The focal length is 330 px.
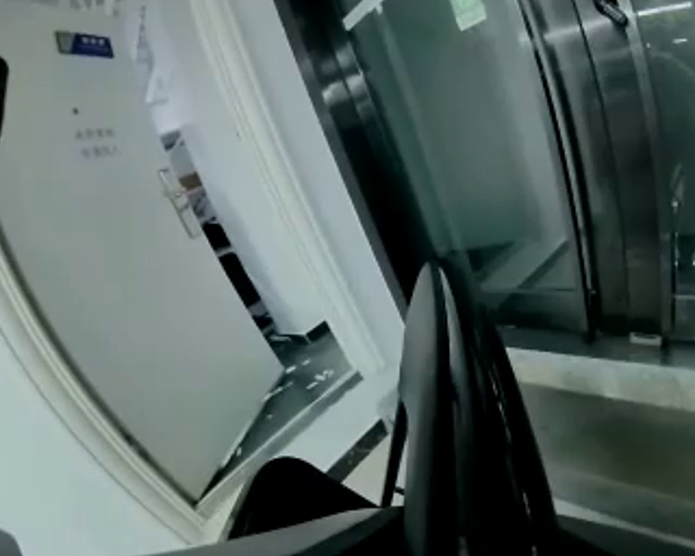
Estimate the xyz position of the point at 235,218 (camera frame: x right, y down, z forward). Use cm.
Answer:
(-62.4, -33.6, 193.3)

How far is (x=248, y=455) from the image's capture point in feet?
3.955

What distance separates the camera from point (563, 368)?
0.863 metres

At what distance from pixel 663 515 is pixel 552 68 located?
3.825 ft

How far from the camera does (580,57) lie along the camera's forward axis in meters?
0.606

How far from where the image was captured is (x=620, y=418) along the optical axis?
66.4 centimetres

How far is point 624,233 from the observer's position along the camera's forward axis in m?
0.670

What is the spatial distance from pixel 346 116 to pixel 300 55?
0.976 feet

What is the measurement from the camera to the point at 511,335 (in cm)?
108.0

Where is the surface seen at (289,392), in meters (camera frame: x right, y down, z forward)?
(-0.291, 0.528, 1.557)

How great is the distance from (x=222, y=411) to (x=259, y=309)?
1116 mm

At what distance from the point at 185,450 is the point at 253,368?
1.737ft

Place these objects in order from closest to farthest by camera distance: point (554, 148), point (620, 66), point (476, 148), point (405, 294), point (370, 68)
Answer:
point (620, 66)
point (554, 148)
point (476, 148)
point (370, 68)
point (405, 294)

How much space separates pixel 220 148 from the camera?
179.1cm

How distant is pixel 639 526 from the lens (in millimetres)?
472

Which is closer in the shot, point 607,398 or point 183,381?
point 607,398

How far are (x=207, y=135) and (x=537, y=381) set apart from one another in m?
1.990

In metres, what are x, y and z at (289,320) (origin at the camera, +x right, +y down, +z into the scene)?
(-0.347, 0.245, 2.033)

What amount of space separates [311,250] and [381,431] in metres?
0.812

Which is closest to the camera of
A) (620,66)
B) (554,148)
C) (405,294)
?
(620,66)

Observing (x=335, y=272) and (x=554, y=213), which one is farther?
(x=335, y=272)

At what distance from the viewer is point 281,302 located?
201.4 centimetres
